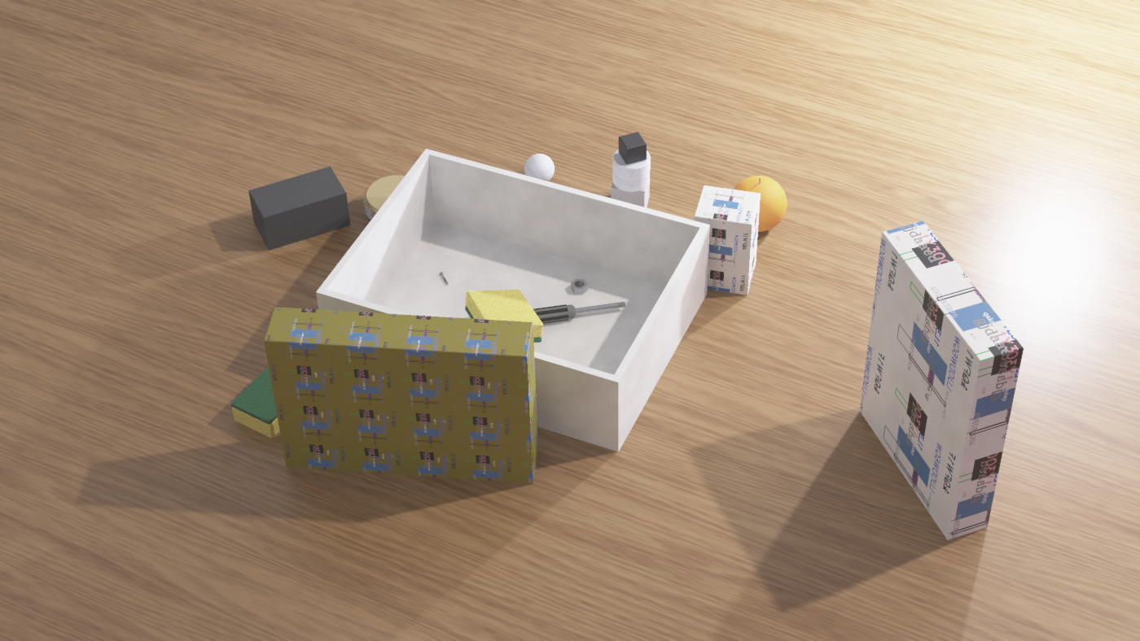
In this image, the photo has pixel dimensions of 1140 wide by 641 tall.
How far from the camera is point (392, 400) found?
2.24 meters

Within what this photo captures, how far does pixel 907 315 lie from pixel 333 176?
855mm

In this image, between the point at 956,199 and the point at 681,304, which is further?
the point at 956,199

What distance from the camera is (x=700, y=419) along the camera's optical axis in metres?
2.39

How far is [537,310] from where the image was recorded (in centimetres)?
250.1

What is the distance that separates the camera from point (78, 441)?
2.38m

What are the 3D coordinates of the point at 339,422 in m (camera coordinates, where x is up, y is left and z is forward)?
(-0.119, 0.269, 2.277)

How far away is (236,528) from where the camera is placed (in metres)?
2.28

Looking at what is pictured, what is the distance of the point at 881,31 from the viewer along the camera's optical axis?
9.708 ft

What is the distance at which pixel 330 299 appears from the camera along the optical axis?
7.832ft

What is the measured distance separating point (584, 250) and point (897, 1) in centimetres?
76.8

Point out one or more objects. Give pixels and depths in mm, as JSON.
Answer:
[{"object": "box", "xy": [300, 207], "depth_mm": 2600}]

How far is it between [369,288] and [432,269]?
4.34 inches

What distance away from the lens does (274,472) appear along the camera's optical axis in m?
2.34

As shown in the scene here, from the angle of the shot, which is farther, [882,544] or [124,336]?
[124,336]

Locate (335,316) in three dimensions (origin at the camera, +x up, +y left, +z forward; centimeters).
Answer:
(0.5, 26.7, 222.1)

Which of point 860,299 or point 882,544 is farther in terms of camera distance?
point 860,299

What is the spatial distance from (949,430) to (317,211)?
92.5 cm
